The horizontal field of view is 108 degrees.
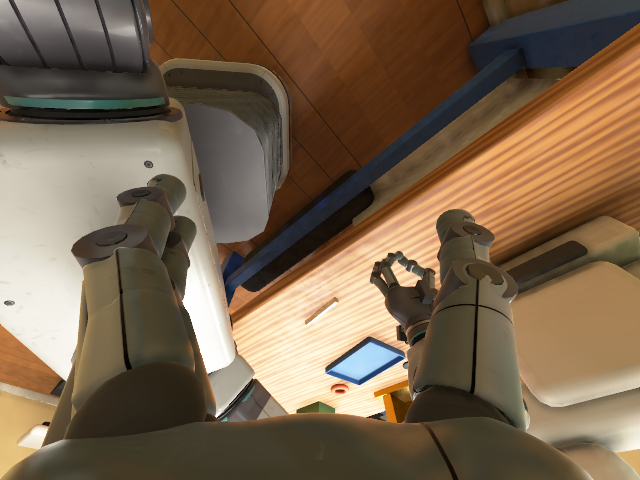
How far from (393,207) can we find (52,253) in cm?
53.6

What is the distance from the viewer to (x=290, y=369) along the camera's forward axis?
0.930 metres

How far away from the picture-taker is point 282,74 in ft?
3.309

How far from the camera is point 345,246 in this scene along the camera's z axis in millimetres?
593

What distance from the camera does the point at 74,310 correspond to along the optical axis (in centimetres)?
21.9

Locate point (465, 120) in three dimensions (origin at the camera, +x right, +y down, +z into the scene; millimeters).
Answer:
(589, -484, 951)

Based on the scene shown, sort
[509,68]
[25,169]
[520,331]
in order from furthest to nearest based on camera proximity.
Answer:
[509,68] > [520,331] > [25,169]

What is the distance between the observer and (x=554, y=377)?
0.437 m

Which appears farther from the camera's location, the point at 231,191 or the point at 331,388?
the point at 331,388

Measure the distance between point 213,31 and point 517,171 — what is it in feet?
3.808

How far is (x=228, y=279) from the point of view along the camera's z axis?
133.6cm

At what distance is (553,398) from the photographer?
429 mm

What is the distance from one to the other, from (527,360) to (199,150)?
2.609 feet

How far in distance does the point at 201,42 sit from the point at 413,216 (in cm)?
109.2

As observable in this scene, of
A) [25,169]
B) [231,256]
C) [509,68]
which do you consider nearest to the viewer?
[25,169]

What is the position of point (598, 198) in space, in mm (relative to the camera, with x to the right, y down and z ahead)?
(618, -92, 522)

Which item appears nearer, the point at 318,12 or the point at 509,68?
the point at 509,68

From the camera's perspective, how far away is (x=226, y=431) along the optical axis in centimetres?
3.4

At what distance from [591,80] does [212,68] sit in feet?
3.148

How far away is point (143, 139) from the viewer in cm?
17.6

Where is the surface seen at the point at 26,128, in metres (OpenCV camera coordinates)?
(-0.194, -0.074, 0.155)

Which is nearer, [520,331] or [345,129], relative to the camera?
[520,331]

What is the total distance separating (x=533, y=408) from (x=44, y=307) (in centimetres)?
74.5
